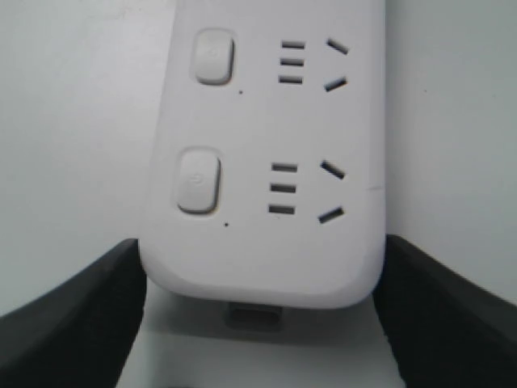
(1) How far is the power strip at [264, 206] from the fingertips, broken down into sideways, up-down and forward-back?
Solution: 0.0 centimeters right, 2.7 centimeters up, 0.4 centimeters back.
